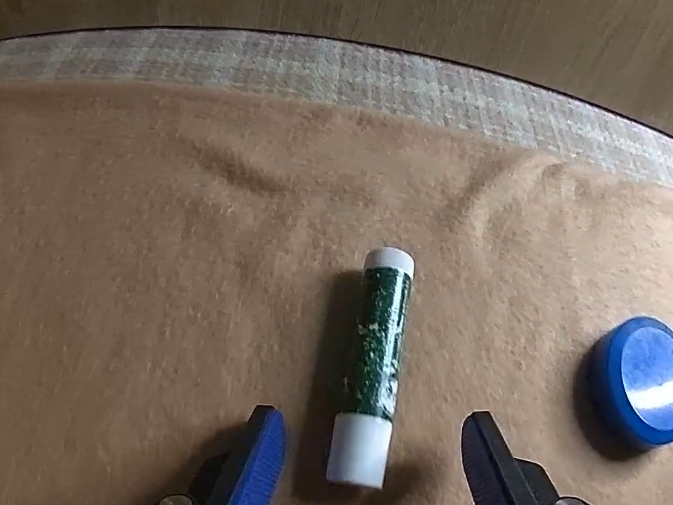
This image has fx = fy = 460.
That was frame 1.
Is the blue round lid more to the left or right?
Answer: right
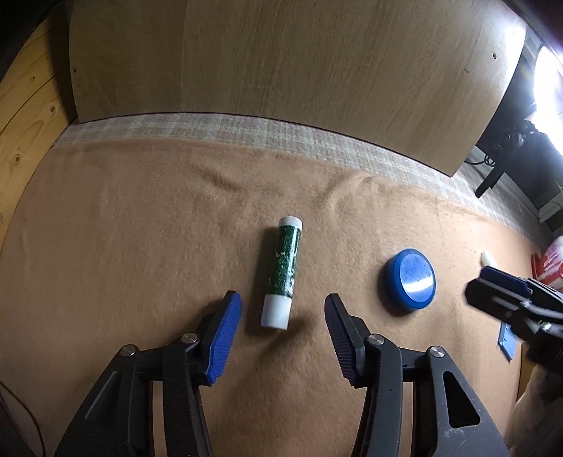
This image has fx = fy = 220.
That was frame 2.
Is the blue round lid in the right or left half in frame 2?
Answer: right
